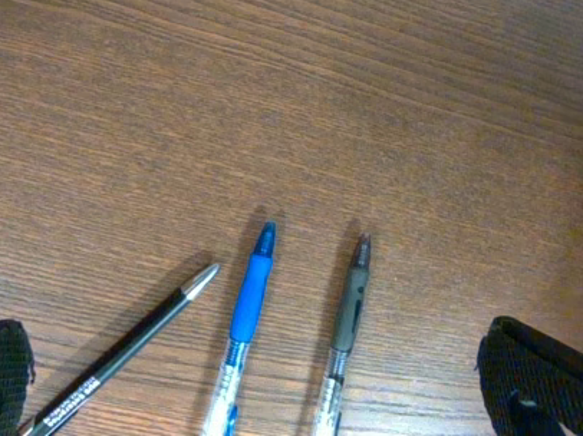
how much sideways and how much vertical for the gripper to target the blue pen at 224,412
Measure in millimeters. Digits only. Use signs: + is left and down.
+17, +122
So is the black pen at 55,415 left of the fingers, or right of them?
left
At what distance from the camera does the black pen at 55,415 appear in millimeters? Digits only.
206
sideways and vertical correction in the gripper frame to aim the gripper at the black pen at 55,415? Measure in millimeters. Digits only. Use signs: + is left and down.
+92, +113
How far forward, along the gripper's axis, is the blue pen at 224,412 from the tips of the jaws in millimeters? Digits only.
76
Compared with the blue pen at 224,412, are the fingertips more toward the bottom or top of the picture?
top
